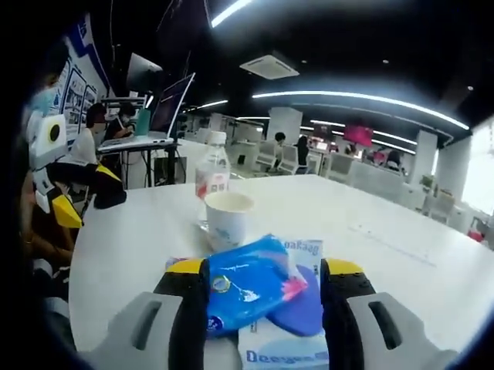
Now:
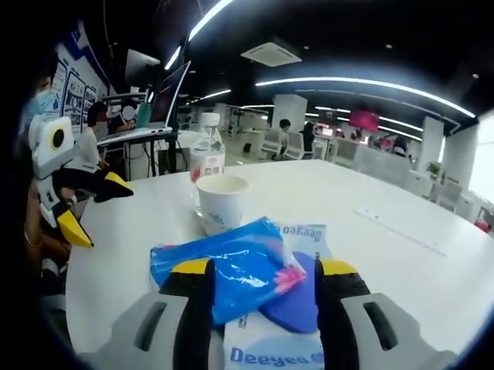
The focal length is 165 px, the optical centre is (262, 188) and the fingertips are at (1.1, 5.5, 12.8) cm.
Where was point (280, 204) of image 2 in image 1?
[279, 219]
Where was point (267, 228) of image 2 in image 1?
[273, 244]
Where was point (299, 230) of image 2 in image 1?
[298, 245]
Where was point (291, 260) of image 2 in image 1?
[295, 272]
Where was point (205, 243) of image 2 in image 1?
[215, 258]
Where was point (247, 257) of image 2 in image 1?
[255, 270]
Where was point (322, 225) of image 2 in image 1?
[319, 240]
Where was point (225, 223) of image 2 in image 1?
[230, 239]
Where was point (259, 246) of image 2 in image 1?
[266, 260]
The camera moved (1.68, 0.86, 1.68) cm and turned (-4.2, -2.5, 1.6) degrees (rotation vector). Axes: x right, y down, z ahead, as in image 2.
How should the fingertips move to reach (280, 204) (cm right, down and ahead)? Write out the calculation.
Same point in image 1: (279, 219)
Lens distortion: small
Corrected for the turn = (279, 219) rotated by (4.2, 2.5, -1.6) degrees = (287, 206)
Shift in x = 287 − 280 = 7 px, too small to triangulate
Estimated depth ≈ 37.1 cm
Right of the camera = (x − centre x) × depth / focal length = (280 − 262) × 37.1 / 165 = 4.0 cm
Down from the camera = (y − centre y) × depth / focal length = (204 − 188) × 37.1 / 165 = 3.6 cm
From the fingertips = (right, down, depth) − fingertips = (4.0, 3.6, 37.1) − (1.1, 5.5, 12.8) = (2.9, -1.9, 24.3) cm
Between the fingers? no
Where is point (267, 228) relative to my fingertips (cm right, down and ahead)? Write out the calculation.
Same point in image 1: (273, 244)
Lens distortion: too large to triangulate
Estimated depth ≈ 15.8 cm
Right of the camera = (x − centre x) × depth / focal length = (267 − 262) × 15.8 / 165 = 0.5 cm
Down from the camera = (y − centre y) × depth / focal length = (228 − 188) × 15.8 / 165 = 3.8 cm
From the fingertips = (right, down, depth) − fingertips = (0.5, 3.8, 15.8) − (1.1, 5.5, 12.8) = (-0.6, -1.7, 3.0) cm
Between the fingers? no
